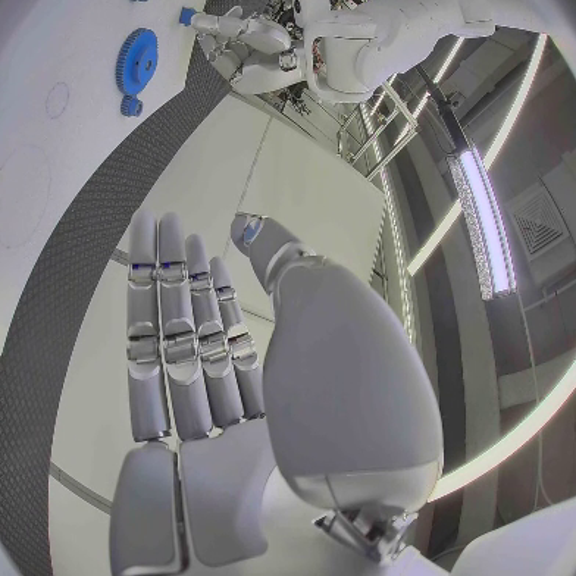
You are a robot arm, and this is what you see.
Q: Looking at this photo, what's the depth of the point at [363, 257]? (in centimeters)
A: 138.3cm
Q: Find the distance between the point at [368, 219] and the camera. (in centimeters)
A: 134.6cm
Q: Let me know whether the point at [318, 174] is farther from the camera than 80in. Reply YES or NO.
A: NO
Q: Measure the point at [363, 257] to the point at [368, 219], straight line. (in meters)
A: 0.226m
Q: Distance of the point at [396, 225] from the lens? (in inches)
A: 82.0in
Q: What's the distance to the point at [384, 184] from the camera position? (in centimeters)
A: 228.7cm
